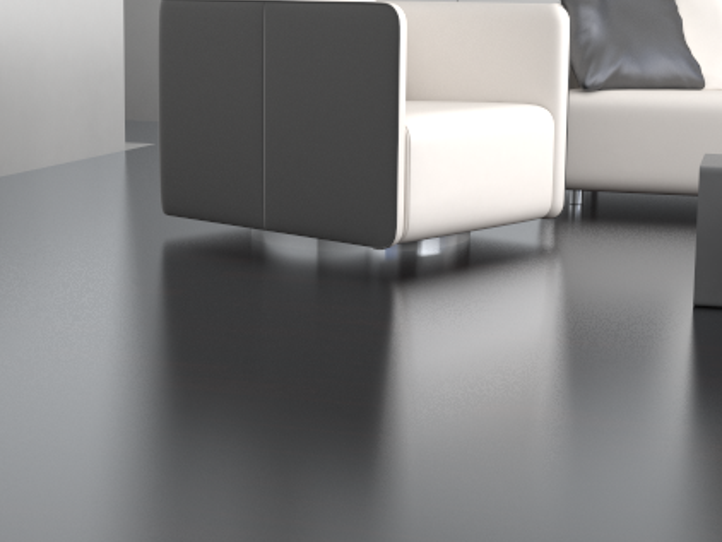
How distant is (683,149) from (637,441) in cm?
260

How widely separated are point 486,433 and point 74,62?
402 centimetres

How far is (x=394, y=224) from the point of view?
3733mm

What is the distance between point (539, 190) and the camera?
418 centimetres

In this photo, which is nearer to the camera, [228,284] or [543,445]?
[543,445]

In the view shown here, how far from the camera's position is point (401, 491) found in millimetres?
2084

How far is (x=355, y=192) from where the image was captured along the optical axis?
12.5 ft

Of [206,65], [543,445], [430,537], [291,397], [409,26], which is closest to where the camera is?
[430,537]

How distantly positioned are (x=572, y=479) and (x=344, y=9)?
6.22ft

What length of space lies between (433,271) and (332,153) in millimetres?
400

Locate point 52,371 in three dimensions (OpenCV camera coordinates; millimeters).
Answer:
(-552, 180, 2720)

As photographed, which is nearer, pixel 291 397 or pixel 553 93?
pixel 291 397

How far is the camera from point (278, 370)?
2748mm

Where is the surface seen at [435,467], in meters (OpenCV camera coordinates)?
(0.11, 0.28, 2.19)

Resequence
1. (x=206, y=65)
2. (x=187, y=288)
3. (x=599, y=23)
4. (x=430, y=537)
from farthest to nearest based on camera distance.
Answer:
(x=599, y=23) > (x=206, y=65) > (x=187, y=288) > (x=430, y=537)

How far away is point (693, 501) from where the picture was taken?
205 cm

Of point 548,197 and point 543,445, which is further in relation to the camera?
point 548,197

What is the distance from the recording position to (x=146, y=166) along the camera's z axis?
590cm

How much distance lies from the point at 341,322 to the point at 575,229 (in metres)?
1.47

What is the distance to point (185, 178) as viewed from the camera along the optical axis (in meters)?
4.21

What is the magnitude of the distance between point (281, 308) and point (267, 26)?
3.19 ft

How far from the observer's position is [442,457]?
2240 mm

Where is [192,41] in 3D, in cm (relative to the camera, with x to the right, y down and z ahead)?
(-46, -63, 412)
